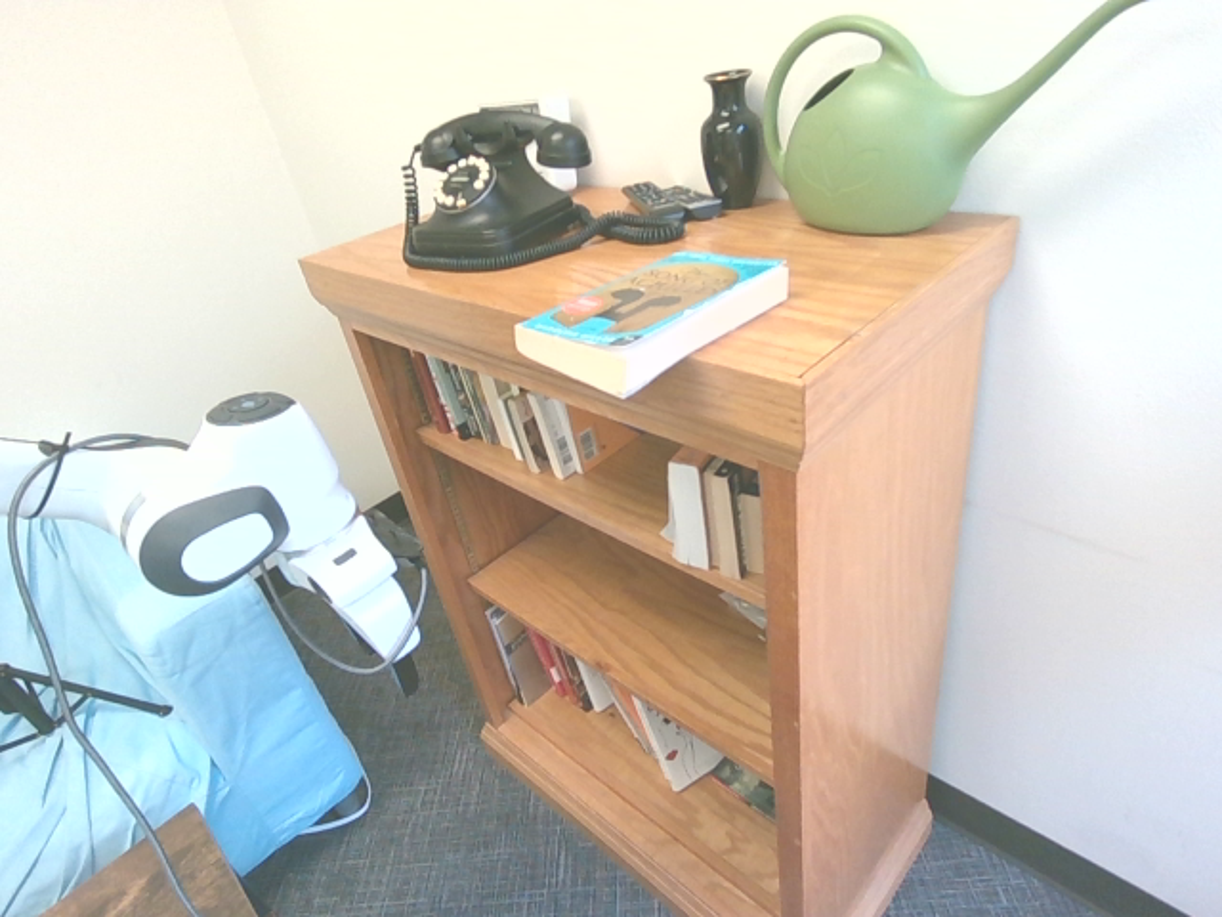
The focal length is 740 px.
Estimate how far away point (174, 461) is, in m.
0.640
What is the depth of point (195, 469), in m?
0.593
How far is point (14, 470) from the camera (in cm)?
57.9
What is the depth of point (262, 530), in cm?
61.0
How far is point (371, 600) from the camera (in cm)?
66.9
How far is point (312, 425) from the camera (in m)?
0.641
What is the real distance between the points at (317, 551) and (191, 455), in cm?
13.2
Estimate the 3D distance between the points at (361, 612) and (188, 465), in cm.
18.8
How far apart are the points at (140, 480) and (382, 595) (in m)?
0.220
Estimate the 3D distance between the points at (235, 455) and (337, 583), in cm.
13.9
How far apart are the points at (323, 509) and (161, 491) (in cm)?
12.5
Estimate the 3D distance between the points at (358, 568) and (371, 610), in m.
0.040
